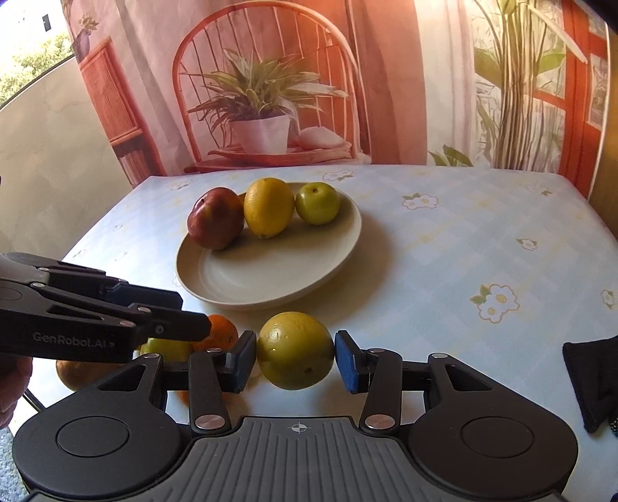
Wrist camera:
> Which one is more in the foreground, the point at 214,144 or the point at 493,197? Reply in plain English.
The point at 493,197, I think.
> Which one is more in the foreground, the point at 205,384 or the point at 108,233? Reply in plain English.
The point at 205,384, I think.
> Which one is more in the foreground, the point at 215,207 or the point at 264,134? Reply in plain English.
The point at 215,207, I think.
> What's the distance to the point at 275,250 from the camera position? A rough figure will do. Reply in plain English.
Maybe 30 centimetres.
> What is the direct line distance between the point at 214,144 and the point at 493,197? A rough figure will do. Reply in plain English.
Approximately 58 centimetres.
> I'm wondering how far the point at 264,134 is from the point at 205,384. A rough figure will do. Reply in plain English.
Just about 57 centimetres.
